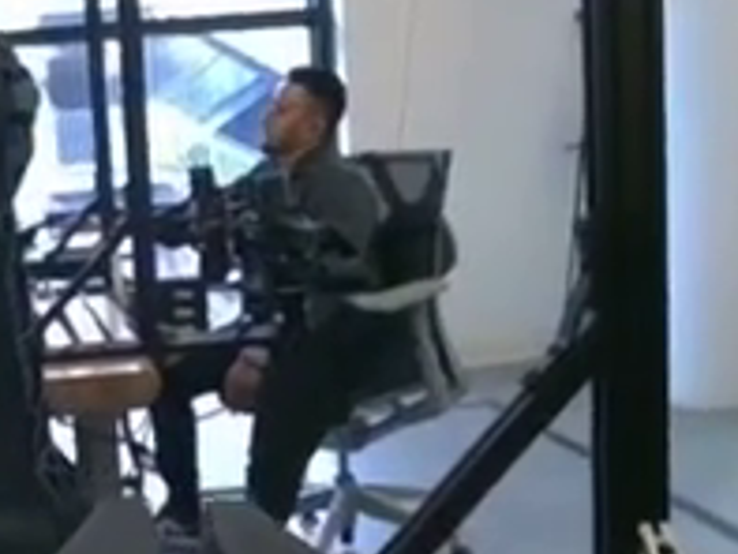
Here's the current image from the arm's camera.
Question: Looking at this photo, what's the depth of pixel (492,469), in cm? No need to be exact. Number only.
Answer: 77

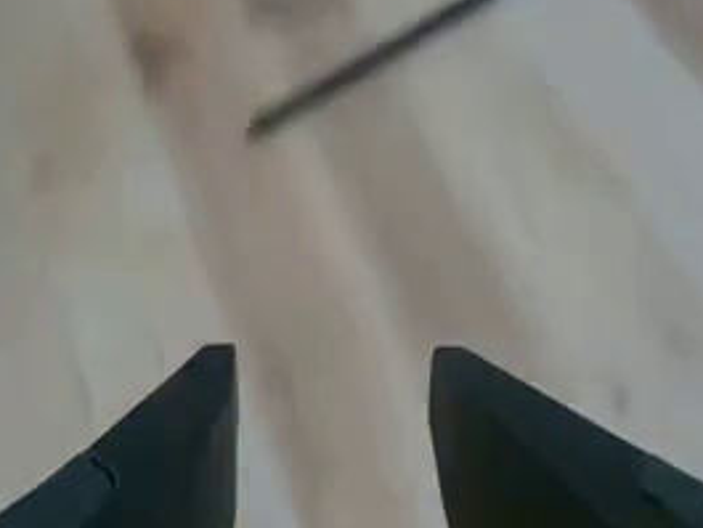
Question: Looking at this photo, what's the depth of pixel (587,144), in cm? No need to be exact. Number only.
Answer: 29

